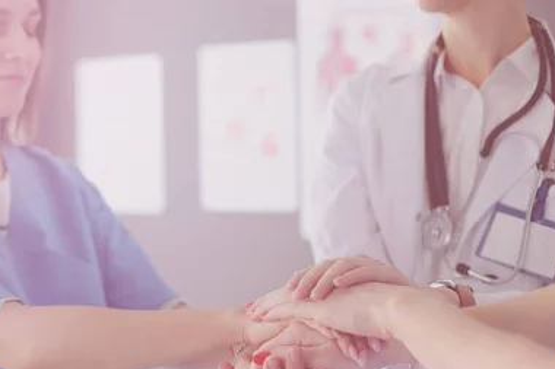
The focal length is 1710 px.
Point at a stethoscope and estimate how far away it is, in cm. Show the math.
Position in the image: (437, 164)
Edges: (454, 272), (530, 18)
Apparent size = sqrt((530 - 454)^2 + (272 - 18)^2) = 265 px
Actual size: about 31.0 cm
Distance from the camera = focal length * actual size / apparent size = 1710 * 31.0 / 265 = 200.0 cm
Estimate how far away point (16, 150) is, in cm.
224.9
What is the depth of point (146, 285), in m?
2.25
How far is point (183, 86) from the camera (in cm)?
250.7
